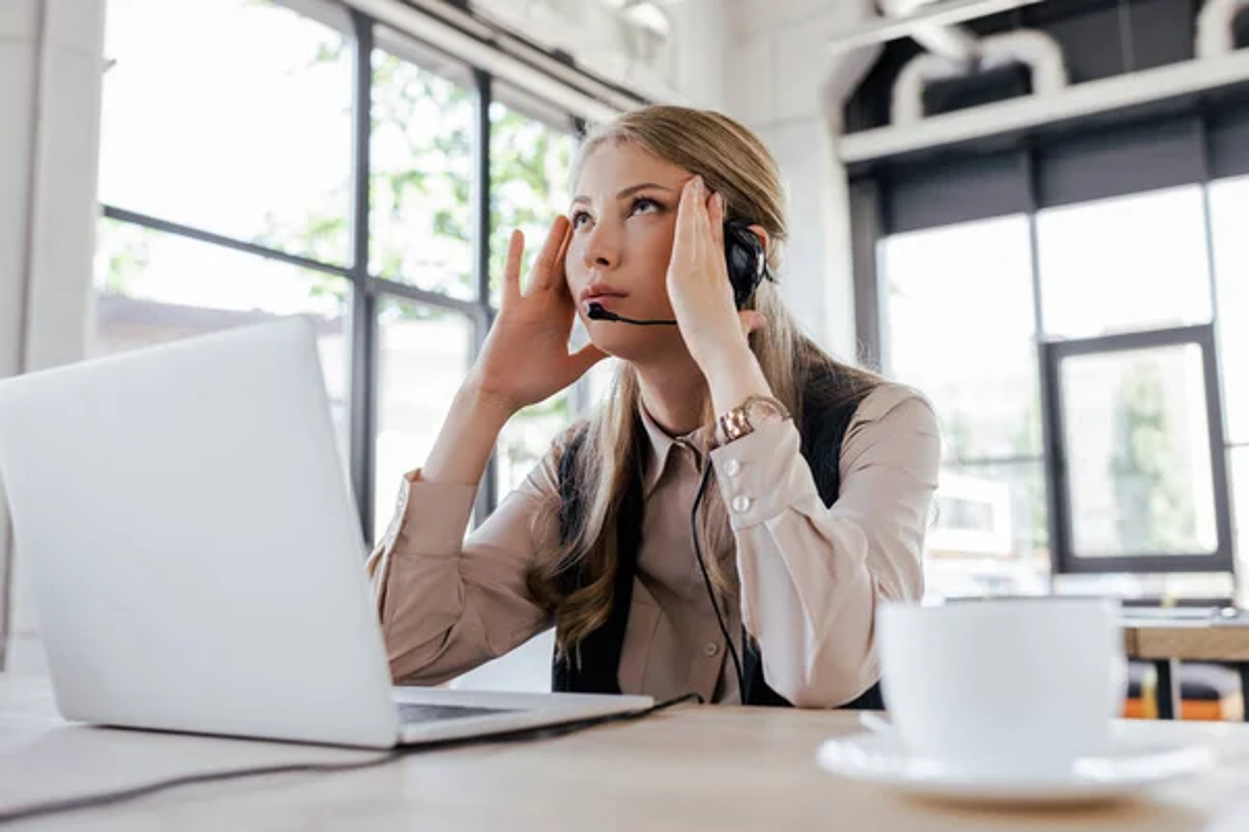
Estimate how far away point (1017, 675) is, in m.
0.490
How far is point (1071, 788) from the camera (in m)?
0.476
